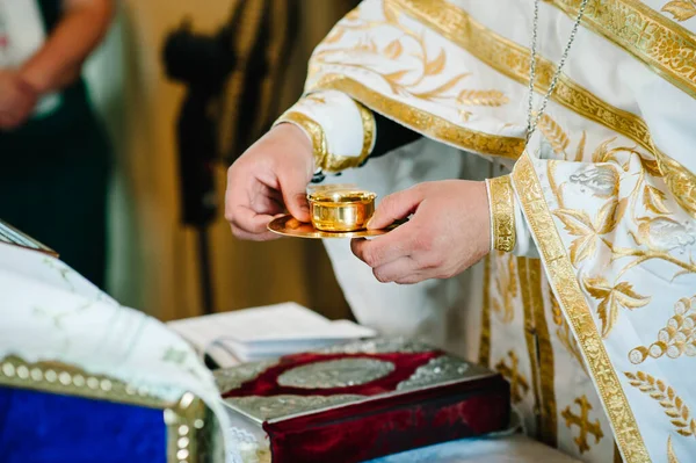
### How far does the gold saucer lie from the point of view of this shot (metres)? Round it. Just the number.
1.4

